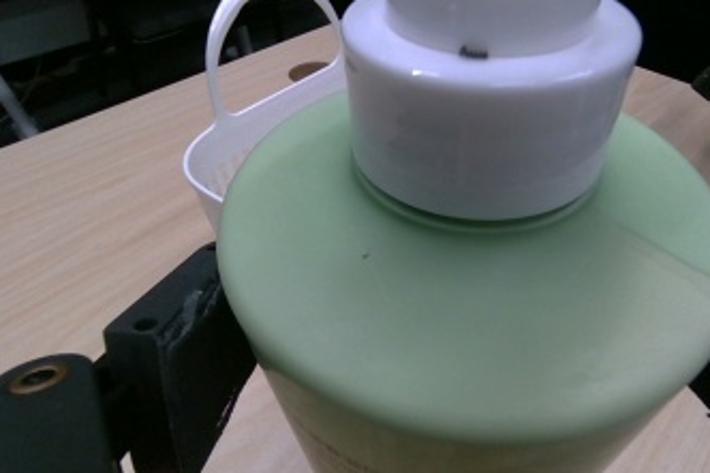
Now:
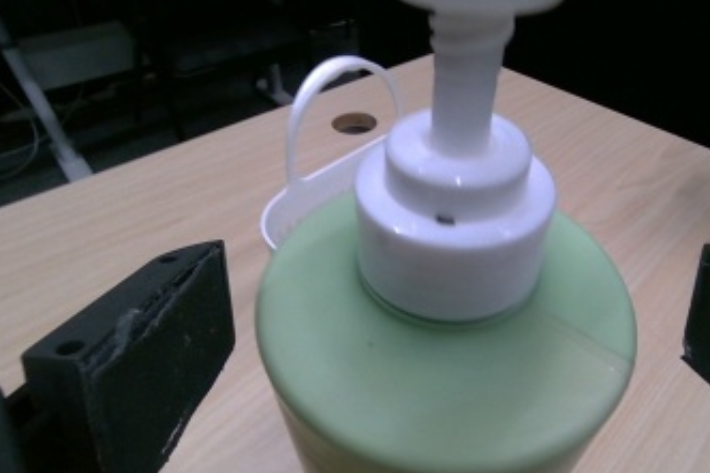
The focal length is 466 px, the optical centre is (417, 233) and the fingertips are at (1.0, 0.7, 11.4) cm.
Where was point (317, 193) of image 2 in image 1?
[252, 129]
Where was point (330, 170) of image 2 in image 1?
[266, 103]
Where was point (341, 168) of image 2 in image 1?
[279, 100]
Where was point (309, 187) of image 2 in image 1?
[241, 122]
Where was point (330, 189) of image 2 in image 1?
[268, 122]
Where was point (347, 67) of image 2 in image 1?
out of view
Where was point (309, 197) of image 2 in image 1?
[242, 135]
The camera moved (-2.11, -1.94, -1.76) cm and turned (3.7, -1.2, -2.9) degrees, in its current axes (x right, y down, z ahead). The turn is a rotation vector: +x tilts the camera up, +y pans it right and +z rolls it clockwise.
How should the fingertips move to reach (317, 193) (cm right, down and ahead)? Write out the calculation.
Match in image 1: (252, 129)
Lens distortion: small
Without the rotation = (252, 129) rotated by (-3.7, 1.2, 2.9) degrees = (270, 153)
Disparity in x = 270 − 317 = -47 px
Pixels from centre = 270 − 417 = -147 px
Depth = (focal length × move right − pixels from centre × move ahead) ÷ disparity = (466 × (-2.11) − (-147) × (-1.76)) ÷ (-47) = (-983.26 − 258.72) ÷ (-47) = -1241.98 ÷ (-47) = 26.4 cm
Right of the camera = (x − centre x) × depth ÷ focal length = (317 − 417) × 26.4 ÷ 466 = -5.7 cm
Down from the camera = (y − centre y) × depth ÷ focal length = (193 − 233) × 26.4 ÷ 466 = -2.3 cm
Offset = (right, down, depth) − fingertips = (-5.7, -2.3, 26.4) − (1.0, 0.7, 11.4) = (-6.7, -3.0, 15.0) cm
If I closed now, would that point be between the fingertips? no
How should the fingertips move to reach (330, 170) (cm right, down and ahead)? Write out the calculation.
Match in image 1: (266, 103)
Lens distortion: small
Without the rotation = (266, 103) rotated by (-3.7, 1.2, 2.9) degrees = (285, 129)
Disparity in x = 285 − 330 = -45 px
Pixels from centre = 285 − 417 = -132 px
Depth = (focal length × move right − pixels from centre × move ahead) ÷ disparity = (466 × (-2.11) − (-132) × (-1.76)) ÷ (-45) = (-983.26 − 232.32) ÷ (-45) = -1215.58 ÷ (-45) = 27.0 cm
Right of the camera = (x − centre x) × depth ÷ focal length = (330 − 417) × 27.0 ÷ 466 = -5.0 cm
Down from the camera = (y − centre y) × depth ÷ focal length = (170 − 233) × 27.0 ÷ 466 = -3.7 cm
Offset = (right, down, depth) − fingertips = (-5.0, -3.7, 27.0) − (1.0, 0.7, 11.4) = (-6.0, -4.4, 15.6) cm
If I closed now, would that point be between the fingertips? no
